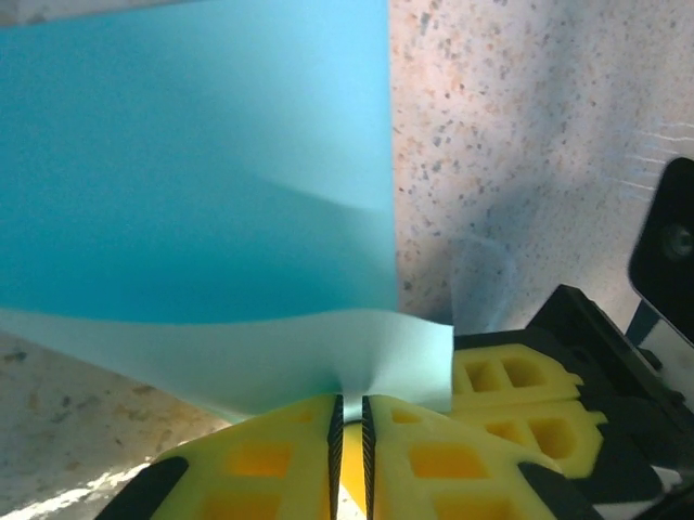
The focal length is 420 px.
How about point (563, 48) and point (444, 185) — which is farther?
point (563, 48)

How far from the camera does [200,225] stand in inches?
2.74

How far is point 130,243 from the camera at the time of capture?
0.206 ft

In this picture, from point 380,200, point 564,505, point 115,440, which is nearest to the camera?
point 564,505

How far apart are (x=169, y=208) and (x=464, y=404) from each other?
85mm

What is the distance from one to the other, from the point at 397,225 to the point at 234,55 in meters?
0.060

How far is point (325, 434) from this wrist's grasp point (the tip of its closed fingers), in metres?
0.024

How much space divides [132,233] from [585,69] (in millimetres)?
171

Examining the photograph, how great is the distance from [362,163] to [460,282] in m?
0.073

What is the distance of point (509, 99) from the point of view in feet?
0.418

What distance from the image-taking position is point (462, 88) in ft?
0.357

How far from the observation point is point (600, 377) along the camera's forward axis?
0.386ft

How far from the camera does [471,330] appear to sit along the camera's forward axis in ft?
0.567

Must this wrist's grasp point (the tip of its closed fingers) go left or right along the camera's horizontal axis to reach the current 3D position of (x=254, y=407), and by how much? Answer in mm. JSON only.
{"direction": "left", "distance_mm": 20}

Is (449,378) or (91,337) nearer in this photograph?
(91,337)

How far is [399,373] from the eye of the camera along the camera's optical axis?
0.319ft

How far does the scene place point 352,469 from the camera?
0.344 ft

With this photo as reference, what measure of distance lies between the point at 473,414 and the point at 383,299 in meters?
0.037

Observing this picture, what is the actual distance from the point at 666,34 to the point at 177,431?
28.0cm

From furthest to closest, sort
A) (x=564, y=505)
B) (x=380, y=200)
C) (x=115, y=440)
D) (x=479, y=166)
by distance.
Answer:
(x=479, y=166) → (x=380, y=200) → (x=115, y=440) → (x=564, y=505)

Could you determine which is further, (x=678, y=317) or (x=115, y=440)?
(x=678, y=317)

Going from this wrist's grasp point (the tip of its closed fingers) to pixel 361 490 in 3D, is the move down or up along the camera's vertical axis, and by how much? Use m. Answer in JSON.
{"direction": "down", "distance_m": 0.022}

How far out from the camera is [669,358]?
12.8 cm

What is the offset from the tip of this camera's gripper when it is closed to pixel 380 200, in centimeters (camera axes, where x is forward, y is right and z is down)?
(0.9, 0.7, -4.8)

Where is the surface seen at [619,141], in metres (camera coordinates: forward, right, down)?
(0.225, 0.147, -0.064)

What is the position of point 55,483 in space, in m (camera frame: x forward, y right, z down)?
(0.069, -0.048, 0.037)

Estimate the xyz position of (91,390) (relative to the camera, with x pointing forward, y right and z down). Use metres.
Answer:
(0.068, -0.041, 0.021)
